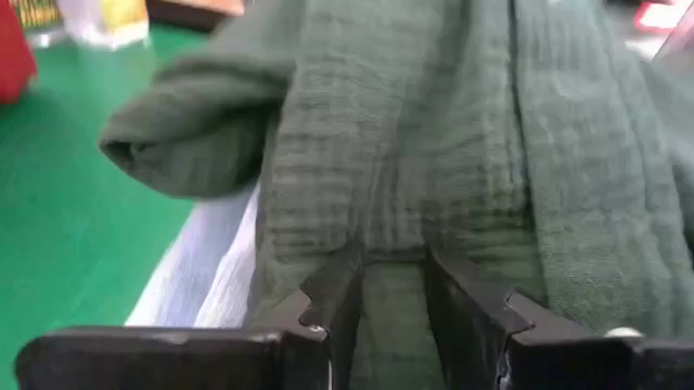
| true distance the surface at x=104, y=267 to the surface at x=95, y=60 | 26.7 centimeters. |
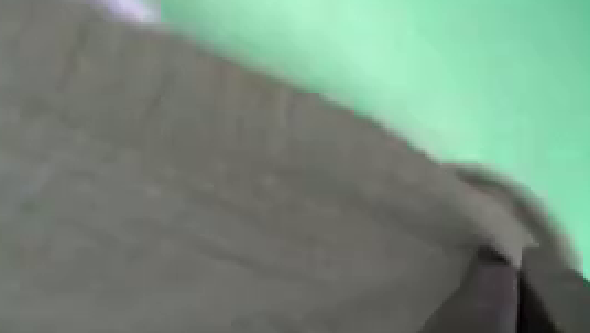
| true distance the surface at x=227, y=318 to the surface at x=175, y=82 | 7.3 centimeters. |
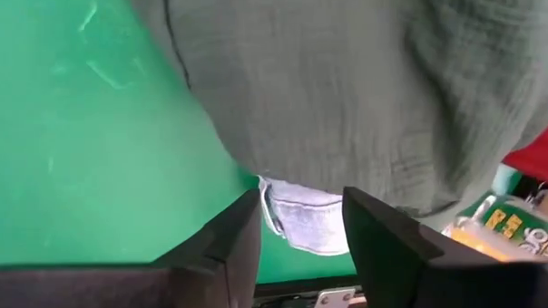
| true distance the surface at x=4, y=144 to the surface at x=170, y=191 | 9.4 centimeters. |
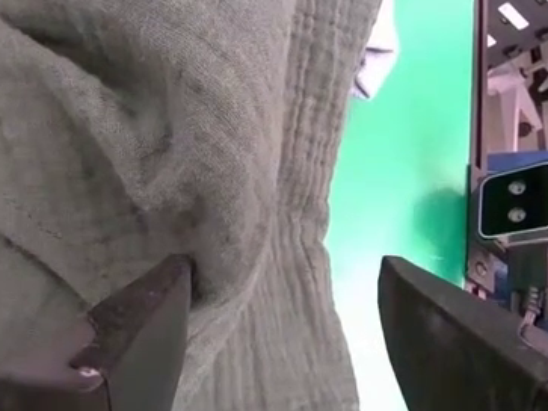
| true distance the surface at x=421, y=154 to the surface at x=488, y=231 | 5.7 centimeters. |
